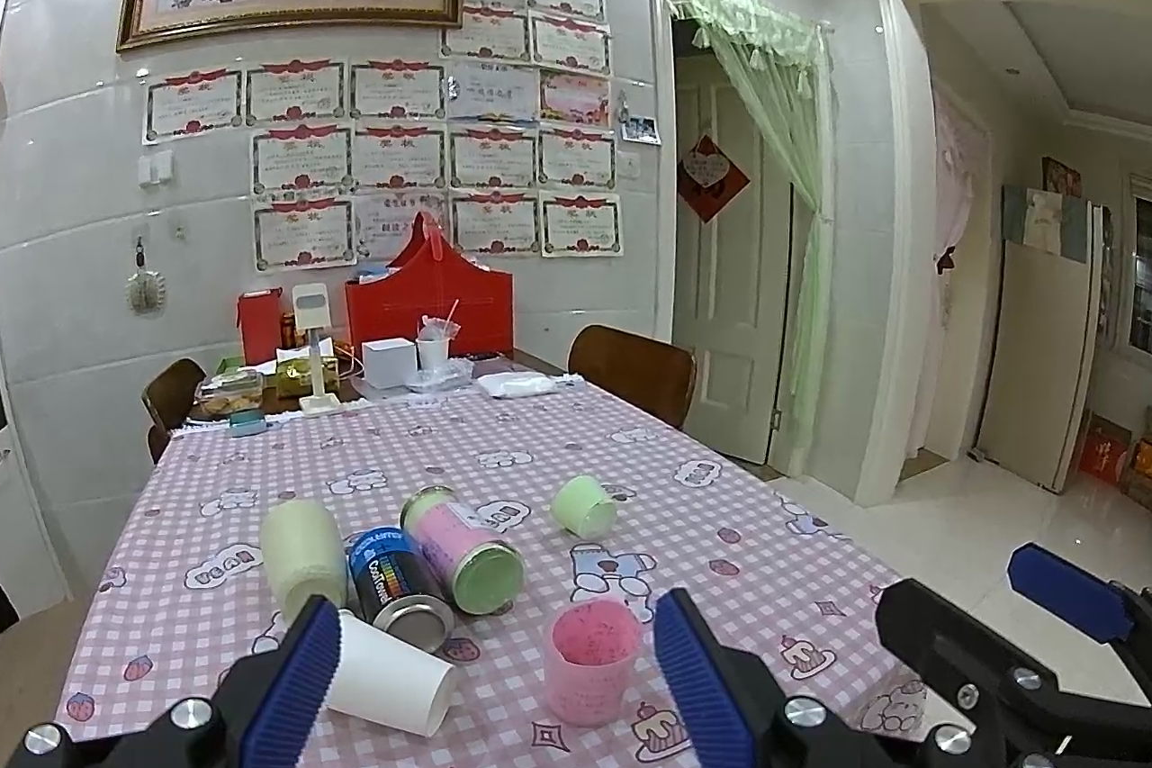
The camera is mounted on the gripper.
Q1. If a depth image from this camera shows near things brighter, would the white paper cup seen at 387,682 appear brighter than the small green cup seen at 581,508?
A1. yes

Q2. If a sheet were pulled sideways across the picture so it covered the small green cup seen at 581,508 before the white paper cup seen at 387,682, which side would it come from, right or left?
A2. right

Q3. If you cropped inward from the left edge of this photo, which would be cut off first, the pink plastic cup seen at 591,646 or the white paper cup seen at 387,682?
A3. the white paper cup

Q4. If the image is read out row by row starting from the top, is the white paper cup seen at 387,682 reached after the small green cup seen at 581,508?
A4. yes

